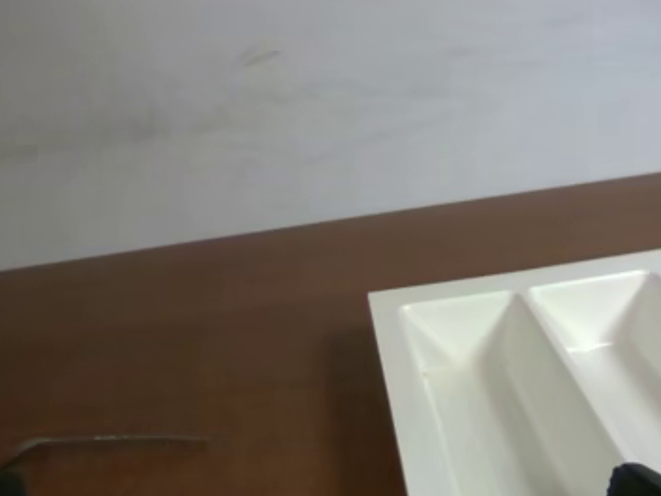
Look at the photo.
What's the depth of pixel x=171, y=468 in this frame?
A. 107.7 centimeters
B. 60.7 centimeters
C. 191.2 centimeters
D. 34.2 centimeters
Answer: D
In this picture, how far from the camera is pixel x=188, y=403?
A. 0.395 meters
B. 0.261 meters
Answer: A
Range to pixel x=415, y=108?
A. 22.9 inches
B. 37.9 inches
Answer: A
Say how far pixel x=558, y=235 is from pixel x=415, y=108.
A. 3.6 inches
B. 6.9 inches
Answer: B
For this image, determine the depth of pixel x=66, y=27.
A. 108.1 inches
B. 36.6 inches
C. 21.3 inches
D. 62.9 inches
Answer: C
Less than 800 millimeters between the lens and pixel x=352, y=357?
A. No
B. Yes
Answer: B
